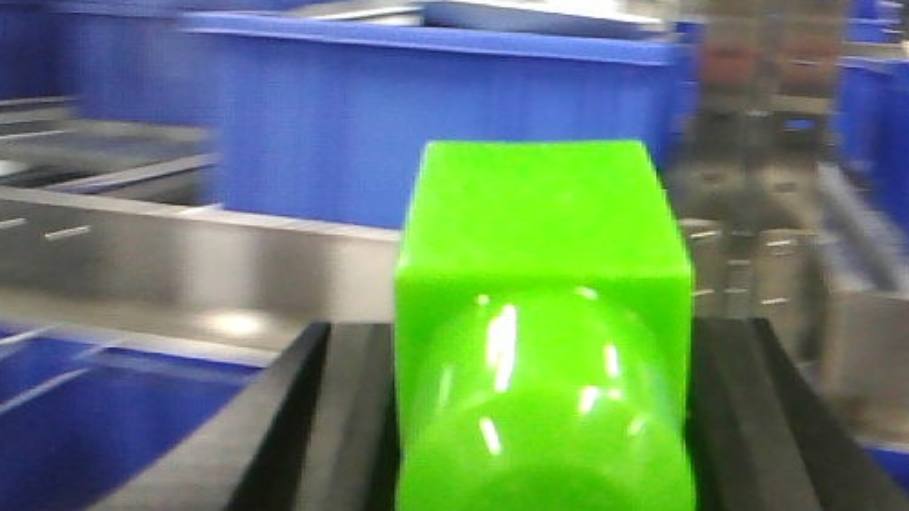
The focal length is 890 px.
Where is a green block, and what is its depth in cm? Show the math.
Position in the image: (544, 255)
Edges: (395, 372), (690, 369)
Size in pixels = √((690 − 395)² + (372 − 369)²) = 295 px
True size ≈ 3.2 cm
Distance = focal length × true size ÷ size in pixels = 890 × 3.2 ÷ 295 = 9.7 cm
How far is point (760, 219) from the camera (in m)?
0.686
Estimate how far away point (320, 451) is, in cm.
9.4
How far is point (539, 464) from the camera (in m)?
0.083
